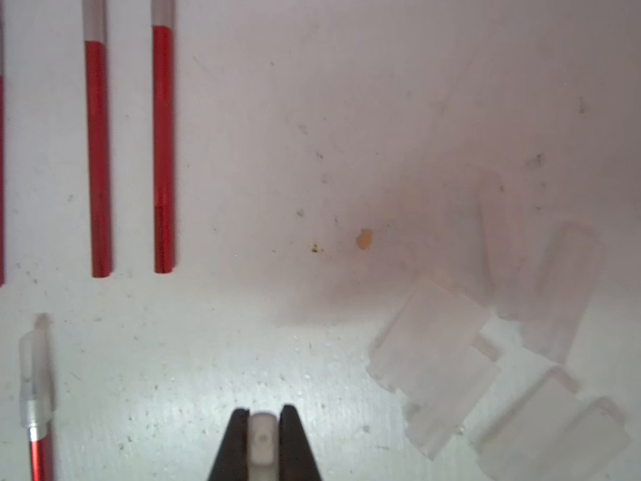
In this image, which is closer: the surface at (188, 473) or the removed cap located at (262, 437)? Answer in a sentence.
Weighing the surface at (188, 473) against the removed cap located at (262, 437) for camera distance, the nearer is the removed cap located at (262, 437).
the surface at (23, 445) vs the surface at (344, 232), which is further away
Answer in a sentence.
Of the surface at (23, 445) and the surface at (344, 232), the one with the larger depth is the surface at (23, 445).
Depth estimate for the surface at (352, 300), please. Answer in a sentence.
The depth of the surface at (352, 300) is 5.9 inches.
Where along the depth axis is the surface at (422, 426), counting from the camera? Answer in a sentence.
The scene depth at the surface at (422, 426) is 6.1 inches.
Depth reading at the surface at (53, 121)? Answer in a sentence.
The depth of the surface at (53, 121) is 5.8 inches.
